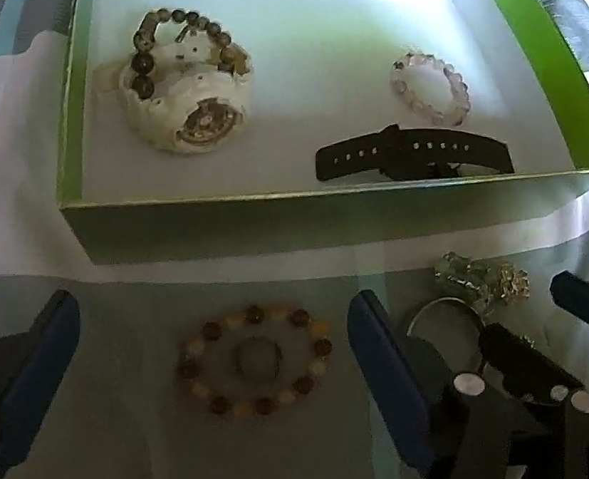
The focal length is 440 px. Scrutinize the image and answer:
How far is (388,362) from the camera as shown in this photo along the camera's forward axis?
0.097m

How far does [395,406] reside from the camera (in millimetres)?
92

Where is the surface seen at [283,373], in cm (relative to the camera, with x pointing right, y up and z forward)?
(-0.3, -5.8, 18.6)

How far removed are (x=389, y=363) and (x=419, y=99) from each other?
0.201 m

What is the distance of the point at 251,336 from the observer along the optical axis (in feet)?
0.615

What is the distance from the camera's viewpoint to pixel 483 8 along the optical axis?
0.275 metres

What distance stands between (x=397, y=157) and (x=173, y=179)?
105 mm

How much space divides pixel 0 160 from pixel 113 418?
0.131 metres

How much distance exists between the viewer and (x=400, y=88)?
251 millimetres

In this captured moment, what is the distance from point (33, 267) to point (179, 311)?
67 millimetres

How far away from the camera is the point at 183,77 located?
6.79 inches

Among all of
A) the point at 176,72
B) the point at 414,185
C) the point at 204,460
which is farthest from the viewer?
the point at 176,72

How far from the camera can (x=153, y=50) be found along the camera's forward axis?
190 mm

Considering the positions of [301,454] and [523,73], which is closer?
[301,454]

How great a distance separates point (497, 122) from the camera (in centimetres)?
26.9

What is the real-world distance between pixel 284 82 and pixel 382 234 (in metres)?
0.099

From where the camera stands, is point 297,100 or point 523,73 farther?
point 523,73

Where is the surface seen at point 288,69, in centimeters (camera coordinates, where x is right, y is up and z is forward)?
(-0.2, 9.5, 23.5)

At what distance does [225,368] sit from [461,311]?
12.6 centimetres

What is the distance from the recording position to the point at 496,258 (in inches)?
9.36

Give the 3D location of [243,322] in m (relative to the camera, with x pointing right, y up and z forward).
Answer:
(-0.021, -0.036, 0.189)

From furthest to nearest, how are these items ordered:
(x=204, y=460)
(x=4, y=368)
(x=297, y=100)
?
(x=297, y=100) > (x=204, y=460) > (x=4, y=368)
